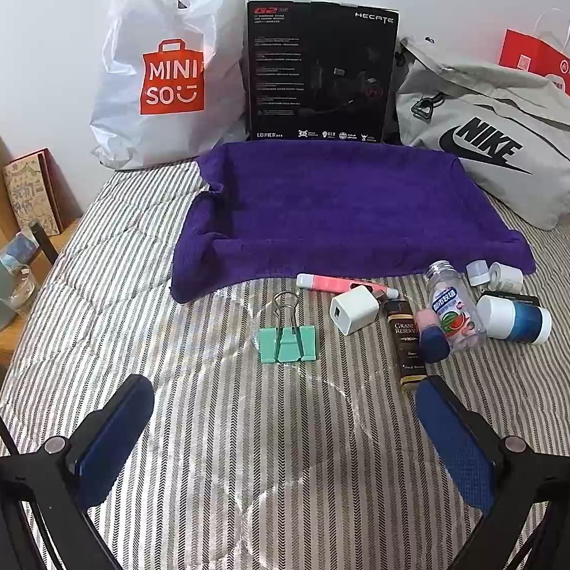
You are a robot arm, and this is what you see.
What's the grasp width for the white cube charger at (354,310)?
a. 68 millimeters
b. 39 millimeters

b

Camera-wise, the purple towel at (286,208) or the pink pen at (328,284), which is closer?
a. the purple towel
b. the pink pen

b

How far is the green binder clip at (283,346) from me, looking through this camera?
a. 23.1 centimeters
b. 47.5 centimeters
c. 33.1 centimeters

a

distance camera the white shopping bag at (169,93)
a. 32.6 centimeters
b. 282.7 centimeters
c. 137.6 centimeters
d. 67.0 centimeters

a

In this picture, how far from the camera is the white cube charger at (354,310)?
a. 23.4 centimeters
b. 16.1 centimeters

a

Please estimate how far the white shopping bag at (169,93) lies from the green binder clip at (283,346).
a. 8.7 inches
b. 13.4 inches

b

